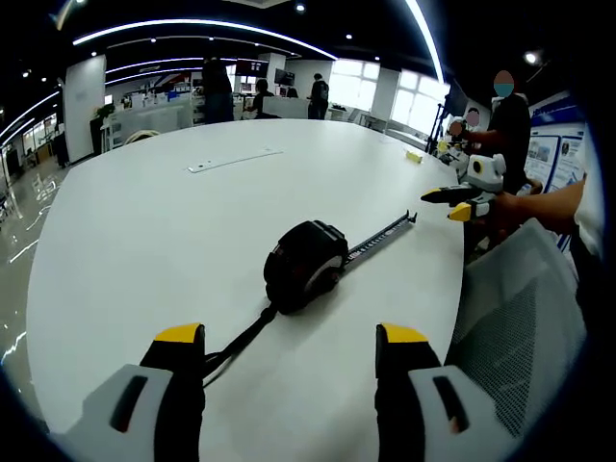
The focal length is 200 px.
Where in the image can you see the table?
(145, 222)

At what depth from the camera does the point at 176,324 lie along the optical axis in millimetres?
163

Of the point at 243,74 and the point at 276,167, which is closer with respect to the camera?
the point at 276,167

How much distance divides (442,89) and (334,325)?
631.0 cm

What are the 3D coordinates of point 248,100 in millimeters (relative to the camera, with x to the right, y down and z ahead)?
(-898, -2361, 2916)

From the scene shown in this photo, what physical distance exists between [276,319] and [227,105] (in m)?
2.897

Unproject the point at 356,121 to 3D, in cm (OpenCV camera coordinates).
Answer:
(161.5, -324.3, 500.1)

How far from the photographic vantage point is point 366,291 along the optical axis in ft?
0.777

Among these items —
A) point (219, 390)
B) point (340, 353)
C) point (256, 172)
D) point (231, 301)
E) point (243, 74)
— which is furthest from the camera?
point (243, 74)

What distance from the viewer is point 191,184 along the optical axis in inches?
14.69

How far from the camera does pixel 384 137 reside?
1472mm

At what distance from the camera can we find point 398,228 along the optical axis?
0.342 metres

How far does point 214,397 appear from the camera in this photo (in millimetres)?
119

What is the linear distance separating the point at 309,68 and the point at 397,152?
259.85 inches

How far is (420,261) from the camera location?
297 millimetres

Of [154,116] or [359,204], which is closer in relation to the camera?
[359,204]

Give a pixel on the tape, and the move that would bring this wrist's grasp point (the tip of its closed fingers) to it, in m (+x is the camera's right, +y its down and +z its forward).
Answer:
(307,265), offset (0.002, -0.034, 0.047)

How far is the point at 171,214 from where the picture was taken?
290 millimetres

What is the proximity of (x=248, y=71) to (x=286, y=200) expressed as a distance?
11.994ft
